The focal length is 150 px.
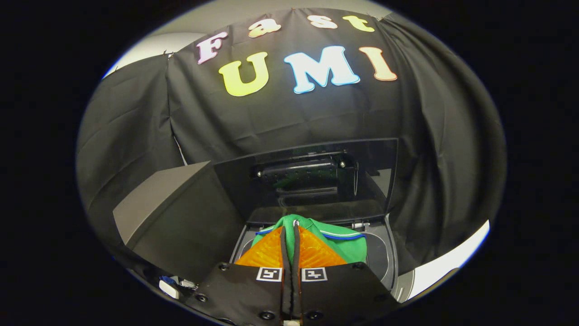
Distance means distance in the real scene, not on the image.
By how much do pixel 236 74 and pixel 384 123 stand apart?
94.4 cm

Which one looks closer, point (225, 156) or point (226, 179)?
point (226, 179)

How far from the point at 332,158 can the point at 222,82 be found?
92.1cm

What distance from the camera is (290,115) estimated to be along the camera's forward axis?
0.752 meters

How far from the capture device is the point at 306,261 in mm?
78

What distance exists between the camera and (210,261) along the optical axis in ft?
0.757

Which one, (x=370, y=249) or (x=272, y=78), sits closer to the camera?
(x=370, y=249)

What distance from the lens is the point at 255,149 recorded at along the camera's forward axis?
86.7 centimetres

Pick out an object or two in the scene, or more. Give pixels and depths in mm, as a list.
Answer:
- washing machine [389, 253]: 215 mm
- dark box [181, 217]: 208 mm
- lid [307, 181]: 273 mm

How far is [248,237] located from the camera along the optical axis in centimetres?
34.6

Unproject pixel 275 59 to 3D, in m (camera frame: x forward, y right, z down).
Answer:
(0.616, -0.108, -0.721)

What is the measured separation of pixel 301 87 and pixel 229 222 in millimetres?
764

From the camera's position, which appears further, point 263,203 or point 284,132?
point 284,132

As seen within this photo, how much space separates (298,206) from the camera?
1.037ft

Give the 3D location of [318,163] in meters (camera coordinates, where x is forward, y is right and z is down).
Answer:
(0.245, 0.041, -0.012)

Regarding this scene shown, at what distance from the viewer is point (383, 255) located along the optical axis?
0.721ft

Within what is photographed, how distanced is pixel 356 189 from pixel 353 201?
0.038 m

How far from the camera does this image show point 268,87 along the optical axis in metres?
0.703
